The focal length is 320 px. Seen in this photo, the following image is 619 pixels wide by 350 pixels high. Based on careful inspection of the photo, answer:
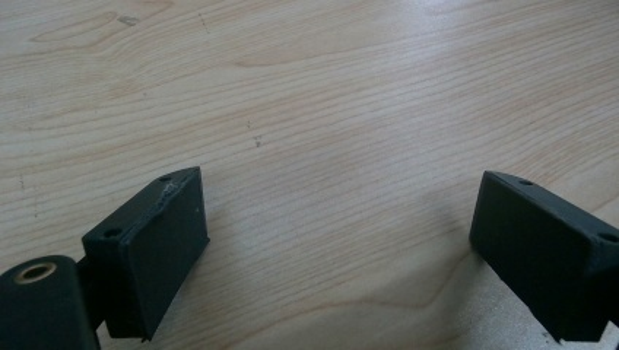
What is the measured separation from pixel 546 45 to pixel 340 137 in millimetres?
104

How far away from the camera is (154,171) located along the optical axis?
108 millimetres

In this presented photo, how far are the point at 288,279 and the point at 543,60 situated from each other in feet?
0.452

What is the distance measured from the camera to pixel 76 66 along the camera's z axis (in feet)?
0.425

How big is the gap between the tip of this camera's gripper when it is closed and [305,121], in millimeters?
29

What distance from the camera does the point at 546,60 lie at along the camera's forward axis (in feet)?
0.435

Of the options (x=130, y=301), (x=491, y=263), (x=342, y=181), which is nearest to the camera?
(x=130, y=301)

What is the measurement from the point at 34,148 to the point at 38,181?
15 millimetres

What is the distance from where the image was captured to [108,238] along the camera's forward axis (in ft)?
0.190

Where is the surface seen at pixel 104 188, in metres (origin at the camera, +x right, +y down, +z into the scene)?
(-0.068, 0.005, 0.105)

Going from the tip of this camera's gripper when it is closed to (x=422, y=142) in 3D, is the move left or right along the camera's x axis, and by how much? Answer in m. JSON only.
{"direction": "right", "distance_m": 0.031}

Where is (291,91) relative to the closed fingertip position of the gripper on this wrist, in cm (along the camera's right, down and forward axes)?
(-1.7, -3.9, 1.2)

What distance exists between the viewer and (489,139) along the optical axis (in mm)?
115

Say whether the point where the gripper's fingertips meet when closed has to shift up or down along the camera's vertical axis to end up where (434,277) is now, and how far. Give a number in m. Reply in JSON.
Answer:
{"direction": "down", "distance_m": 0.024}

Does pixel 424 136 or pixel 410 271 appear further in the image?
pixel 424 136

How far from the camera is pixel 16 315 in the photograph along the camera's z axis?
0.047 m

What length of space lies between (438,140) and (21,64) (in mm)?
170

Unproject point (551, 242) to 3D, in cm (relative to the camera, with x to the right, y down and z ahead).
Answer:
(5.0, 1.4, 6.5)

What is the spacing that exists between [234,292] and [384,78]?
97 millimetres

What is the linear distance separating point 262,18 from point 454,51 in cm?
8.6

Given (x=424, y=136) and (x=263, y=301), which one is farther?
(x=424, y=136)

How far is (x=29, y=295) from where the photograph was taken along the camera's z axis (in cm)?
5.1

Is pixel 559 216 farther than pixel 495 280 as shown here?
No

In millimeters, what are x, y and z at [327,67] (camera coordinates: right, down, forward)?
(8, -44, 130)

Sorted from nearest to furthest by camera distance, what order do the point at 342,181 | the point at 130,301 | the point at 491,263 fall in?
1. the point at 130,301
2. the point at 491,263
3. the point at 342,181

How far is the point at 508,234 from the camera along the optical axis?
0.076m

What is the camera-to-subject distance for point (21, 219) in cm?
10.0
